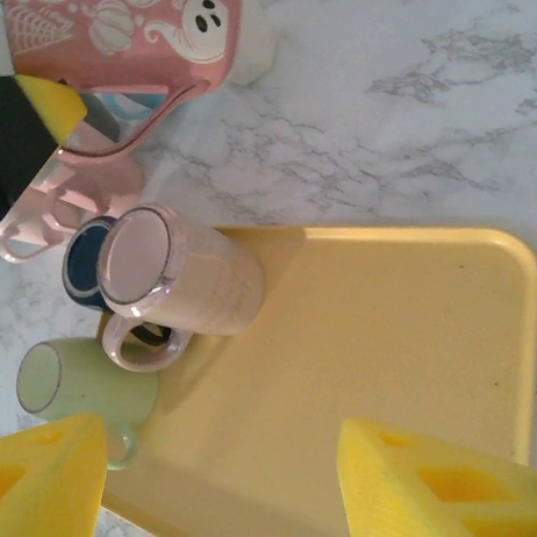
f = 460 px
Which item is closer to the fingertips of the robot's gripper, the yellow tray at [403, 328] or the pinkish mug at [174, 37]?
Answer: the pinkish mug
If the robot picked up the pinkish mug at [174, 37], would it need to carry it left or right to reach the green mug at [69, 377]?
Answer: left
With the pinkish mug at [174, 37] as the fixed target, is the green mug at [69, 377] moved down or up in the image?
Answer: up
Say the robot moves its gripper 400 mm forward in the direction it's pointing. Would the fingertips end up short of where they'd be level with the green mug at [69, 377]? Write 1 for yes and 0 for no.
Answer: 0
